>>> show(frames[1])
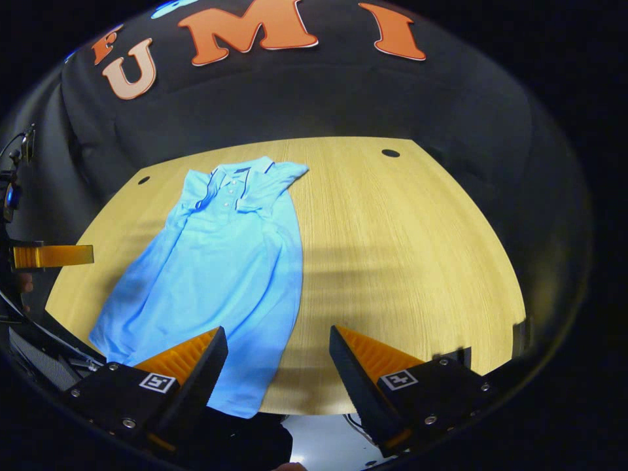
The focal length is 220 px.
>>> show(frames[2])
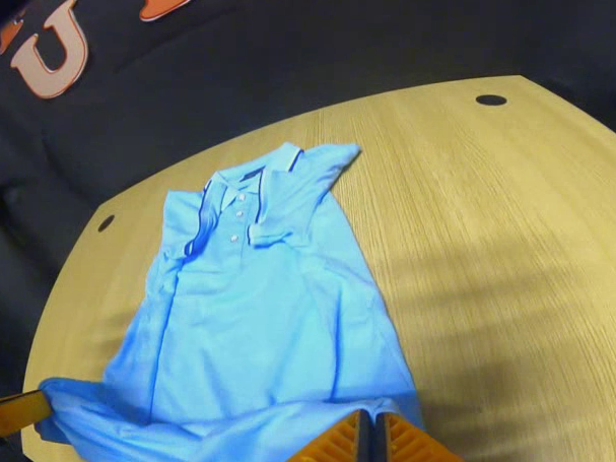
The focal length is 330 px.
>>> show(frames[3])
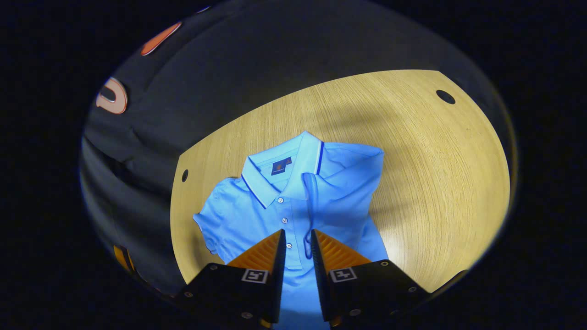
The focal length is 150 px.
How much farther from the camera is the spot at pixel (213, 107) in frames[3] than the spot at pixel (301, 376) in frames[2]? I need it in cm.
9.7 cm

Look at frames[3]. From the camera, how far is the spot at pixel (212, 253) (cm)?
25.4 cm

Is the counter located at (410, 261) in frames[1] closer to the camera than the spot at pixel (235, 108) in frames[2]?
yes

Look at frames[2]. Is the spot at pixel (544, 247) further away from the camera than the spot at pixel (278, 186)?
no

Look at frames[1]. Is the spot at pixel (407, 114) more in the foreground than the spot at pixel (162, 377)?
no

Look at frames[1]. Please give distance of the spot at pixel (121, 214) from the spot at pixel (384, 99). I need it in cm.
88.5 cm

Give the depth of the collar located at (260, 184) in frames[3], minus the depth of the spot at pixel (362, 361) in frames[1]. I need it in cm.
15.9 cm

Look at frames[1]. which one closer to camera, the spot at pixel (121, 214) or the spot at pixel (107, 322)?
the spot at pixel (107, 322)

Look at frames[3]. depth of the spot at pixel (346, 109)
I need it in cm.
24.8 cm

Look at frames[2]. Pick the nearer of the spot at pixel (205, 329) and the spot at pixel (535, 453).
the spot at pixel (535, 453)

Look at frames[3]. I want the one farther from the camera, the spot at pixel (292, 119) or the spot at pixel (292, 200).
the spot at pixel (292, 119)

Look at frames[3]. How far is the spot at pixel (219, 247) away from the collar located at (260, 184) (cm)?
18.9 cm

